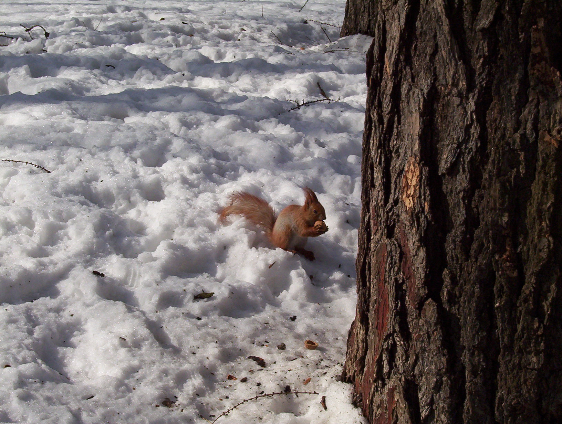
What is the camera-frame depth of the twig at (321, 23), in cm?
715.0
